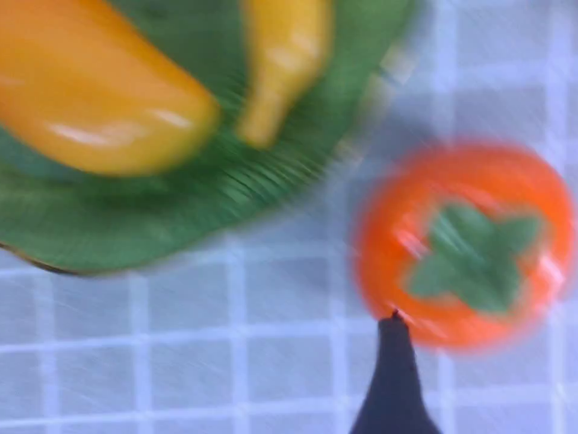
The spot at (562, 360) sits 24.1 centimeters from the camera.
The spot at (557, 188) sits 19.5 centimeters from the camera.
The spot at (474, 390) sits 24.7 centimeters from the camera.
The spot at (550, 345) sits 24.2 centimeters from the camera.
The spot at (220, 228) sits 23.9 centimeters from the camera.
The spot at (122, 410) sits 27.3 centimeters from the camera.
